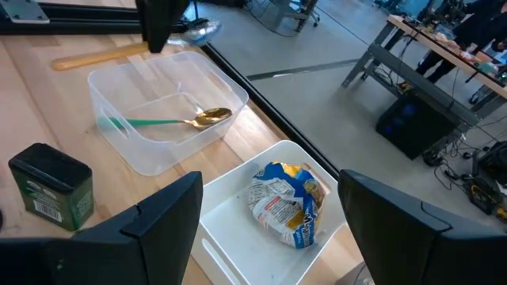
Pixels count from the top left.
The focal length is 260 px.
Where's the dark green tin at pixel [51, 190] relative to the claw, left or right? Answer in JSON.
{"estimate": "left"}
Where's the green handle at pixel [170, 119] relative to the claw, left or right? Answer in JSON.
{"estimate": "left"}
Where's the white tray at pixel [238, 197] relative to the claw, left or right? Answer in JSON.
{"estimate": "left"}
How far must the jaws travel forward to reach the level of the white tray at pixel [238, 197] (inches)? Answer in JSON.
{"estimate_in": 8.9}
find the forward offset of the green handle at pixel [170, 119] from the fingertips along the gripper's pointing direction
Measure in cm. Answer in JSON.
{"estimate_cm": 31.9}
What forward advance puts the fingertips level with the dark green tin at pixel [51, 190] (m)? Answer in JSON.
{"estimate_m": 0.096}
